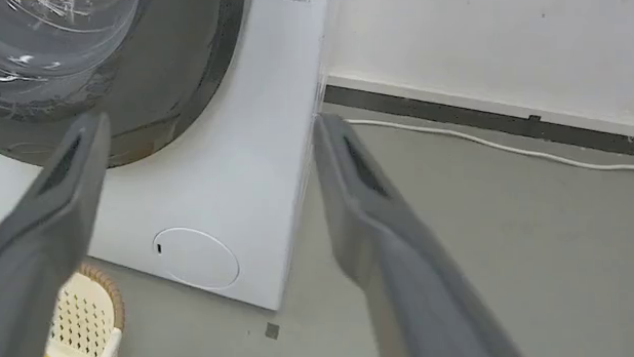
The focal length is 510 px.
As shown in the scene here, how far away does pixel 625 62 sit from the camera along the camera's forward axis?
0.976 metres

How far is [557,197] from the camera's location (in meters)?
0.979

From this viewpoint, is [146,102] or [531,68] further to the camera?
[531,68]

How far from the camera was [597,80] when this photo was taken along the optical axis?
3.290 ft

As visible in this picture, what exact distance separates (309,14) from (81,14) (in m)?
0.254

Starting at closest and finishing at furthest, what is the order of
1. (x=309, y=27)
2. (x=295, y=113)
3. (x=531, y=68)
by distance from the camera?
(x=309, y=27)
(x=295, y=113)
(x=531, y=68)

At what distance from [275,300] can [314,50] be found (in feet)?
1.172

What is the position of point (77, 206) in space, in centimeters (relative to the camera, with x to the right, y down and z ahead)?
(-4.1, 0.6, 8.4)

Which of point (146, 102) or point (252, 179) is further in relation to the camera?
point (252, 179)

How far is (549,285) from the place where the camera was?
0.832m

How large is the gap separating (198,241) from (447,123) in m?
0.649

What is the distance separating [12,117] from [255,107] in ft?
0.855

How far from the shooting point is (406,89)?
105.7 cm

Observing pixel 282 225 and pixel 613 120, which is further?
pixel 613 120

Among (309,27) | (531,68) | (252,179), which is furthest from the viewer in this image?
(531,68)

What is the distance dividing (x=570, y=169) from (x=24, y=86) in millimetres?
946

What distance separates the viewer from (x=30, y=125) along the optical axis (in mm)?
477

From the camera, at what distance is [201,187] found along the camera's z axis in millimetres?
552

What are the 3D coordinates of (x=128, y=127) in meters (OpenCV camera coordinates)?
(-0.177, -0.046, 0.456)

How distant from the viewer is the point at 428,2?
36.89 inches

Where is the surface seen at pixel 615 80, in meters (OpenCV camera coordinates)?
(0.516, -0.178, 0.999)

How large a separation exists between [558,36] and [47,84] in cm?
85.6

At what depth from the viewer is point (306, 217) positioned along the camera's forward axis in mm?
846
